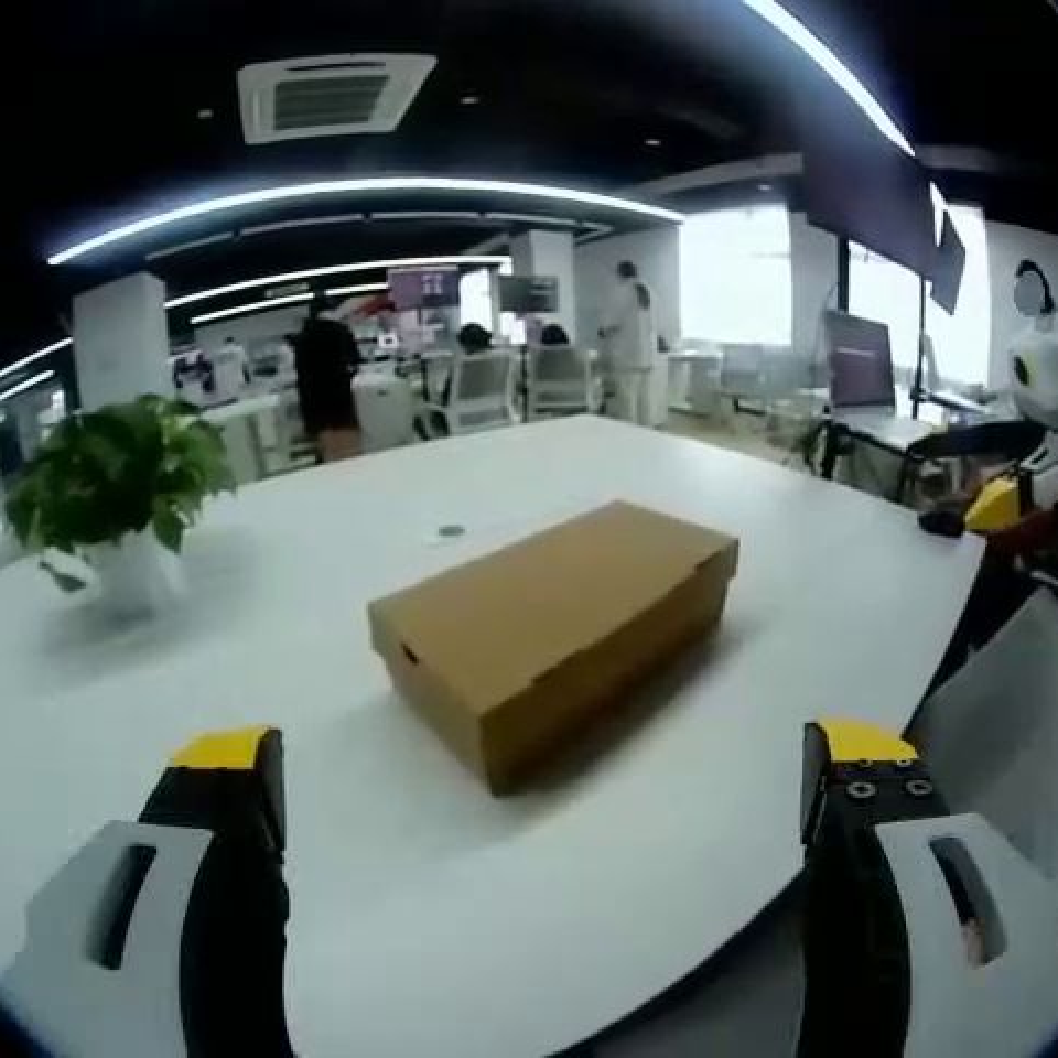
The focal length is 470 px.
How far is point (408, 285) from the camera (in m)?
3.080
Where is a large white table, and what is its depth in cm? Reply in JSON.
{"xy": [329, 882], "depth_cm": 20.5}
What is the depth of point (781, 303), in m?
4.248
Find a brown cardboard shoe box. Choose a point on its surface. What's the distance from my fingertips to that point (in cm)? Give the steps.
Where the fingertips would meet: at (535, 705), depth ≈ 12.4 cm
Brown cardboard shoe box: at (554, 629), depth ≈ 31.2 cm
Forward = object depth - fingertip depth = 31.2 - 12.4 = 18.8 cm
Right of the fingertips ≈ 0.9 cm
Down from the fingertips ≈ 2.0 cm
Total distance = √(forward² + right² + down²) = √(18.8² + 0.9² + 2.0²) = 18.9 cm
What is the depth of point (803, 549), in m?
0.575
